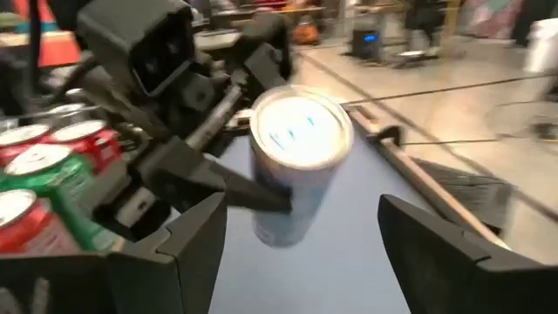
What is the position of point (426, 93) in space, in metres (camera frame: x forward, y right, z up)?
(3.120, 1.600, 0.708)

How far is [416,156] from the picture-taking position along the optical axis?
2.048m

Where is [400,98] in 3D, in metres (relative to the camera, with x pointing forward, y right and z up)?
(3.044, 1.274, 0.632)

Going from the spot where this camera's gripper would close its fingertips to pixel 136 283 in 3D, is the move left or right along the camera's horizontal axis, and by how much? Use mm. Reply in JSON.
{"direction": "left", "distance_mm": 36}

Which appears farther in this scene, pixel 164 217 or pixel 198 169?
pixel 164 217

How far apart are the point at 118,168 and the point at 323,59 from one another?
4784mm

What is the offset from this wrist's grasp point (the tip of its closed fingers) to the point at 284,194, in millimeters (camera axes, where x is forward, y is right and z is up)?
(45, -10, -1)

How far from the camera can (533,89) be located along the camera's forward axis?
299.9cm

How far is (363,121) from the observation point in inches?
26.66

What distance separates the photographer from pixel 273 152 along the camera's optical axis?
0.447 ft

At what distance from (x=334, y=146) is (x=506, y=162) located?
90.68 inches

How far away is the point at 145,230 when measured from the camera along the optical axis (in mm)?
176

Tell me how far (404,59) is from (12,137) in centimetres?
453.9

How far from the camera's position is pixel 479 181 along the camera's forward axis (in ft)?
2.885

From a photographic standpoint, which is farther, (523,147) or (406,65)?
(406,65)

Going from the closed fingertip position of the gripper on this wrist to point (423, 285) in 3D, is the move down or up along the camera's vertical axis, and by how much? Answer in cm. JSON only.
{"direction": "down", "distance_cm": 1.8}

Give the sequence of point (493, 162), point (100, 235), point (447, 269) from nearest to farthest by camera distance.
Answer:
point (447, 269) < point (100, 235) < point (493, 162)

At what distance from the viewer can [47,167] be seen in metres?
0.263

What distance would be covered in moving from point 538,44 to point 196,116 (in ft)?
14.947

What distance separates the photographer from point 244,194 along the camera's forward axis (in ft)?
0.503

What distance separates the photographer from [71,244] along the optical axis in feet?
0.798

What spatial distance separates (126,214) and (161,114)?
0.207 feet

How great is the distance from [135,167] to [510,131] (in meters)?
2.851

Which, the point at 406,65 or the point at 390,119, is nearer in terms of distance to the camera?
the point at 390,119

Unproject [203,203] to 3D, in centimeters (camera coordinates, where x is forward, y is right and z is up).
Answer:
(9.2, -2.6, -1.5)

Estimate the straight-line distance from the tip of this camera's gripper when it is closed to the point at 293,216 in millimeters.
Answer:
64

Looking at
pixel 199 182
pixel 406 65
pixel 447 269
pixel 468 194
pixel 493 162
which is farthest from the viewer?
pixel 406 65
